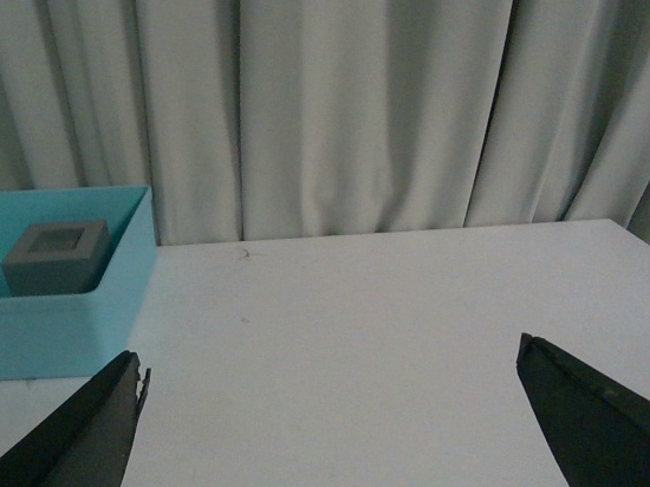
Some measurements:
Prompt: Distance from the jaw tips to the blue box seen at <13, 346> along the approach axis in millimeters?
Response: About 249 mm

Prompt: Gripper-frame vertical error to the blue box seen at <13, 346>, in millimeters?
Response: Down: 222 mm

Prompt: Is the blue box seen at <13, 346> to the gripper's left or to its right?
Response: Left

